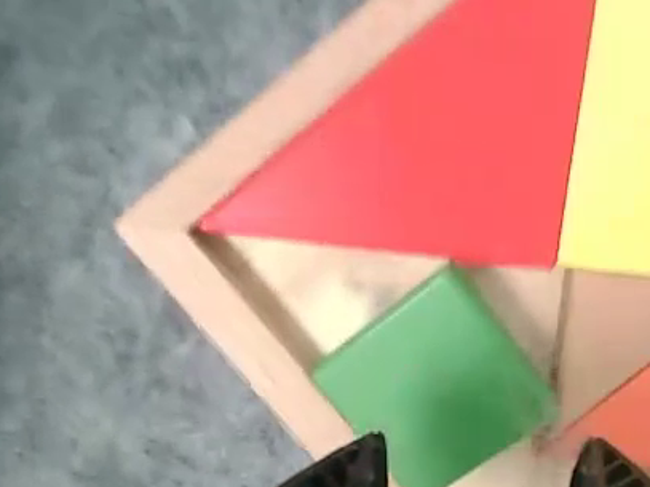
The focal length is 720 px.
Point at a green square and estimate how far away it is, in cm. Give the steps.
Position in the image: (435, 376)
Endpoints: (382, 318), (488, 458)
Apparent size = sqrt((488 - 382)**2 + (458 - 318)**2) = 176 px
Real size ~ 3.6 cm
Depth = focal length * real size / apparent size = 720 * 3.6 / 176 = 14.7 cm
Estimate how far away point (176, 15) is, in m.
0.140
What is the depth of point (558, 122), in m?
0.134
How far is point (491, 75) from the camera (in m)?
0.133
